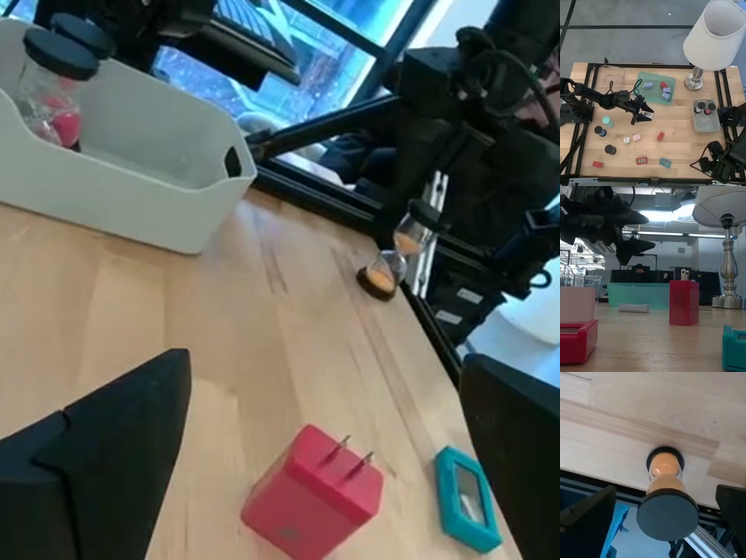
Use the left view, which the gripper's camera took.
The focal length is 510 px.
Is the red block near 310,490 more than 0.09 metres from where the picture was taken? Yes
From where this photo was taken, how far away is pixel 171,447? 0.094 metres
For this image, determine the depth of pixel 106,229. 0.367 metres
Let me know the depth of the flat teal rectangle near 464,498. 0.329 metres
